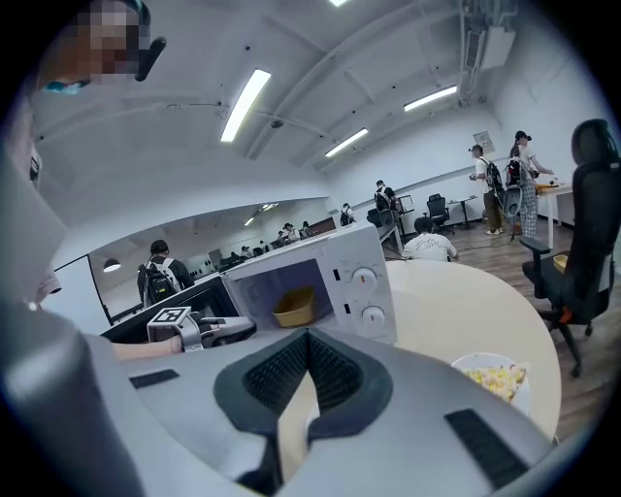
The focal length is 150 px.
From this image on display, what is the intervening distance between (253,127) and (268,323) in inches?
137.86

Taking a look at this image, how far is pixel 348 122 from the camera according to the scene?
2.909 meters

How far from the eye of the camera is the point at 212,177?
8.120ft

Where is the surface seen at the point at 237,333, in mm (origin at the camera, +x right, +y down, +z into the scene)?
(-120, 134, 206)

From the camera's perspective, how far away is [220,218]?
13.493 feet

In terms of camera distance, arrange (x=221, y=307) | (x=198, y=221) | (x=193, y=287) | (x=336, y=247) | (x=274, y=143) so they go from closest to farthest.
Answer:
1. (x=336, y=247)
2. (x=193, y=287)
3. (x=221, y=307)
4. (x=274, y=143)
5. (x=198, y=221)

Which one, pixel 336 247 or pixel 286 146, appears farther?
pixel 286 146

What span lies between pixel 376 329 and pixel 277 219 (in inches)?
205.56

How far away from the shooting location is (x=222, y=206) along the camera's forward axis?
259.4cm

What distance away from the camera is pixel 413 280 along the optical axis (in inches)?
17.78

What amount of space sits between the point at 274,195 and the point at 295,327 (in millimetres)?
3592

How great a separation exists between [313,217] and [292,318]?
211.20 inches

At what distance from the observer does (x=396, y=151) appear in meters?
3.337

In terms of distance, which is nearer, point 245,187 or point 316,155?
point 245,187

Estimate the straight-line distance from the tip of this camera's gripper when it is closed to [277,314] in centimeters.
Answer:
28.1

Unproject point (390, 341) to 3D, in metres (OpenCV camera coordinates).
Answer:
(0.153, 0.174, 0.237)

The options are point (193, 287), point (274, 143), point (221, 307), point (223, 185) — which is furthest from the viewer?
point (274, 143)

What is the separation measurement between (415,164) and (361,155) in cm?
164.1

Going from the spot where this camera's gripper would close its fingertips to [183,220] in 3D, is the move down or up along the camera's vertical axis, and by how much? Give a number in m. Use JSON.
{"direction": "up", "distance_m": 0.613}

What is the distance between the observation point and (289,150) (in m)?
3.535

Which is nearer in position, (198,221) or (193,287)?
(193,287)

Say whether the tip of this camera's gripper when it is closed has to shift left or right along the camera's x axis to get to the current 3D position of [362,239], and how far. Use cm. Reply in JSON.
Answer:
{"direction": "right", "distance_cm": 8.5}

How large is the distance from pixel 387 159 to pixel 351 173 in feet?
3.904

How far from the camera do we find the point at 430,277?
1.366 ft

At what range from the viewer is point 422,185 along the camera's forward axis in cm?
320.6

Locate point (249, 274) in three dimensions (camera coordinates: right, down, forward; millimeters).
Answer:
(-148, 56, 336)

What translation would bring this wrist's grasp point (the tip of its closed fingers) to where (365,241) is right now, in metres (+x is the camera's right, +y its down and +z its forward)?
(0.089, -0.068, 0.109)
